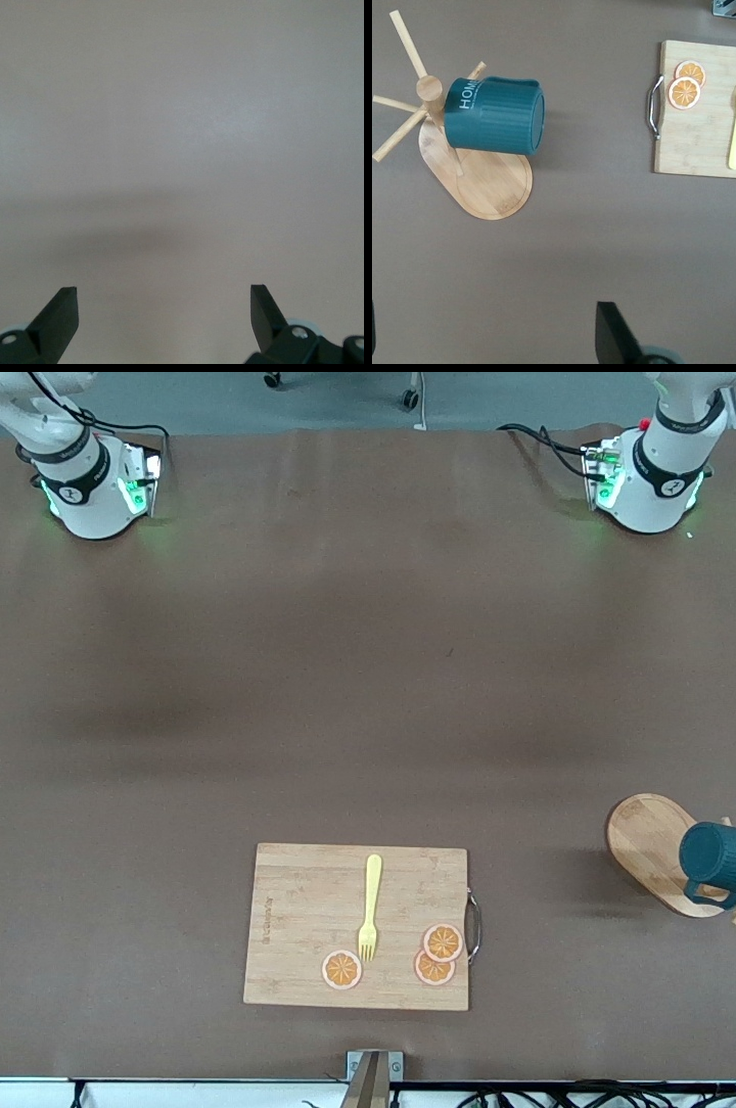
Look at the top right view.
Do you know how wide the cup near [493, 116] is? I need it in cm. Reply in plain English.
The real-world width of the cup near [493, 116] is close to 11.2 cm.
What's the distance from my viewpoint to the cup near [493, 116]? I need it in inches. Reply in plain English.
The cup near [493, 116] has a depth from the camera of 15.5 in.
